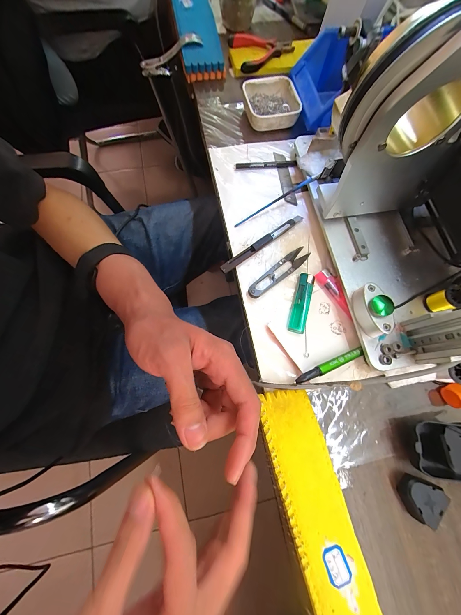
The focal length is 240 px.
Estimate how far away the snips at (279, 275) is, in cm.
31.3
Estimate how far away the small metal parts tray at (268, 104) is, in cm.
39.6
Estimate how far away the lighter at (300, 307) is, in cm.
29.9
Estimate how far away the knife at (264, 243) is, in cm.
32.5
